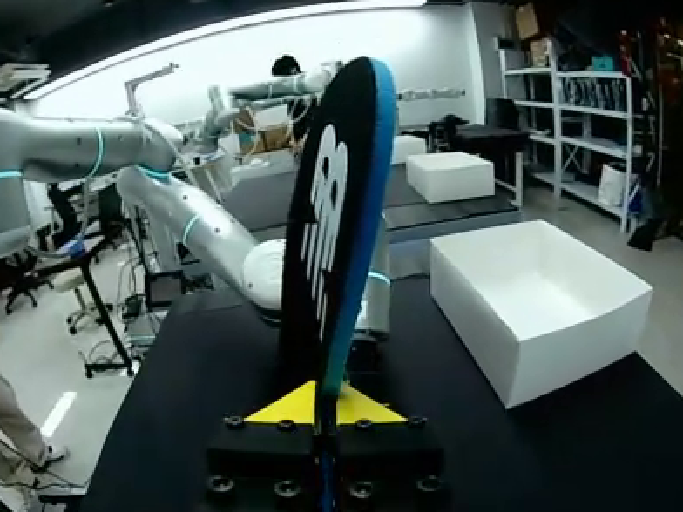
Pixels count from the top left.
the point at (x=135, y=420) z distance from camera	55.0 centimetres
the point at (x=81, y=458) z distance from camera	121.7 centimetres
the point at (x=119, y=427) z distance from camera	53.0 centimetres
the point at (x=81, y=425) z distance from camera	142.4 centimetres
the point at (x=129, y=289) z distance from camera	280.1 centimetres
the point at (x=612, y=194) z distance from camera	271.5 centimetres
